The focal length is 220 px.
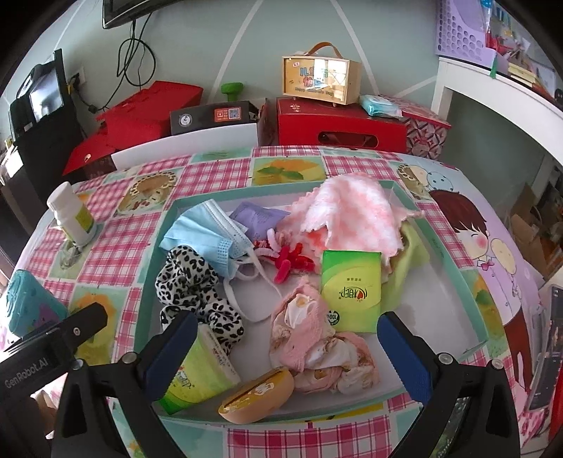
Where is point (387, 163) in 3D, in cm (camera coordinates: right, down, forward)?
(18.8, -15.6, 34.6)

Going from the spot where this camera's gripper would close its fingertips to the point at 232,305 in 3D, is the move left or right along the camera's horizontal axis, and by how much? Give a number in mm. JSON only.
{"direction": "left", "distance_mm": 43}

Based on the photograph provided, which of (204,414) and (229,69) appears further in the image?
(229,69)

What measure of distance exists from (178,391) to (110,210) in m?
0.345

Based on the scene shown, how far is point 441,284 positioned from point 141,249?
353 mm

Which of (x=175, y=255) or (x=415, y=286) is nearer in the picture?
(x=175, y=255)

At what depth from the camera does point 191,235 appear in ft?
0.606

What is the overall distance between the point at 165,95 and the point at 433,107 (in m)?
0.876

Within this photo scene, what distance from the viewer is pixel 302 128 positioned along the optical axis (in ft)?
1.433

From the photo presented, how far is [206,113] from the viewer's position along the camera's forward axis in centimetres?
38.0

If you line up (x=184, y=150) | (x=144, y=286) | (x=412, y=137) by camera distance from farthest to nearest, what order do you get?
(x=412, y=137) → (x=184, y=150) → (x=144, y=286)

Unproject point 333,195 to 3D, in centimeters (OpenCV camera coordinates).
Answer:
(4.3, -4.8, 19.0)

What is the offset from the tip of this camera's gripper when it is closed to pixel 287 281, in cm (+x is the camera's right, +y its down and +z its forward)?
(0.1, -0.7, 6.3)

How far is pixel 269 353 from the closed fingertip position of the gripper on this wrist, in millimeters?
54

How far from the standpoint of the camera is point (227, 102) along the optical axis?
0.377 meters

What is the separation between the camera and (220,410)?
3.93 inches

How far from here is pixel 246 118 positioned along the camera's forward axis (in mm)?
403

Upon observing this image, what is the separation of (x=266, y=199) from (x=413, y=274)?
0.188 metres

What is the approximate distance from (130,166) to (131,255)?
36.9 cm

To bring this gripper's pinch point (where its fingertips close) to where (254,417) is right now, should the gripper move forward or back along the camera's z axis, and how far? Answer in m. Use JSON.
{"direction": "back", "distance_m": 0.036}

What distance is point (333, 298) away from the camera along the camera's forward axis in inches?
5.99

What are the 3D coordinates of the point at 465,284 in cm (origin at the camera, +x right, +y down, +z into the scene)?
(17.5, 3.5, 15.4)

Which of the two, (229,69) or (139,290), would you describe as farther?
(229,69)

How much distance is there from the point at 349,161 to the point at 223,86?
0.504m

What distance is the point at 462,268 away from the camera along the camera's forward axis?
19.8 cm

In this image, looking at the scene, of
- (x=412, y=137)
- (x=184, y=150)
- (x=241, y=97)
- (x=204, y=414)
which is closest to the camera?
(x=204, y=414)

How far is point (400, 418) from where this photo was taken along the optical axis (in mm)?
113
